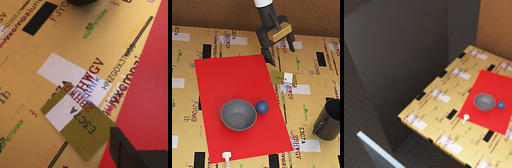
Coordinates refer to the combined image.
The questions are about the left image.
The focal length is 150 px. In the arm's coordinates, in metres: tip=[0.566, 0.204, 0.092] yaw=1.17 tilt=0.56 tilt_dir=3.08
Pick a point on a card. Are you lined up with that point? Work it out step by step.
Card: pixel (78, 120)
Spot straight below the gripper: (73, 142)
Gap right in the image ≈ 0.006 m
Gap up in the image ≈ 0.024 m
Image right, in the arm's axes = (cos(yaw), sin(yaw)) = (cos(1.17), sin(1.17)) = (0.390, 0.921)
Image up, in the arm's axes = (-sin(yaw), cos(yaw)) = (-0.921, 0.390)
Move = gap right × image right + gap up × image up = 0.006 × (0.390, 0.921) + 0.024 × (-0.921, 0.390) = (-0.020, 0.015) m
Target = tip + move = (0.566, 0.204) + (-0.020, 0.015) = (0.546, 0.219) m
Length of the move = √((-0.020)² + 0.015²) = 0.025 m
Lined up (within 0.02 m)? 0.025 ≥ 0.02, so no
